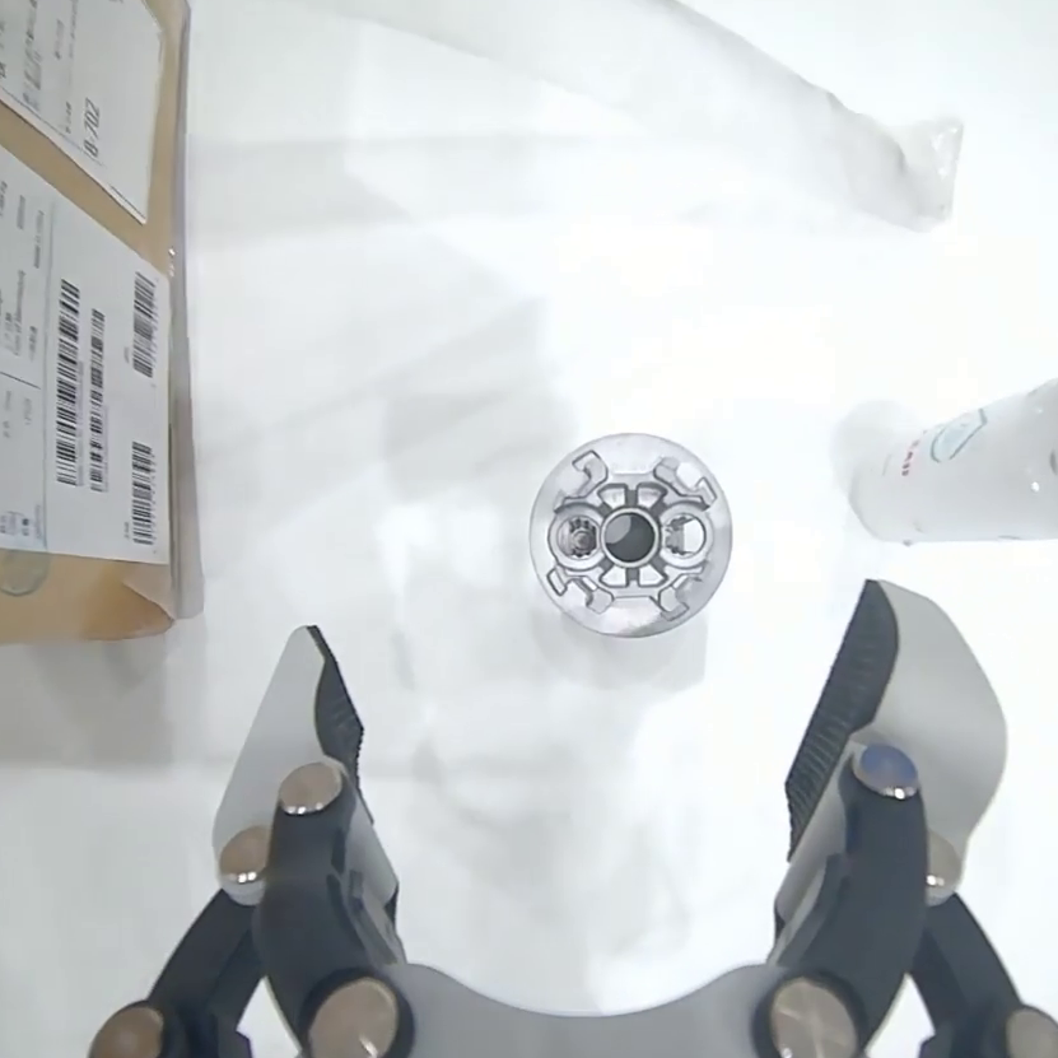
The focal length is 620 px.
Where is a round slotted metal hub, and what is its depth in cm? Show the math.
Location: (628, 523)
Opposite edges: (530, 535), (731, 535)
Span in the image = 731 - 530 = 201 px
Physical span ~ 5.7 cm
Distance from the camera = focal length * physical span / span in the image = 620 * 5.7 / 201 = 17.6 cm
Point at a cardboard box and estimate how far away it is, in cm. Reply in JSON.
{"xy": [28, 303], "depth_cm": 15.1}
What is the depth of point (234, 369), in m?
0.220
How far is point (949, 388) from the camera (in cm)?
22.2
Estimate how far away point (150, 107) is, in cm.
19.4
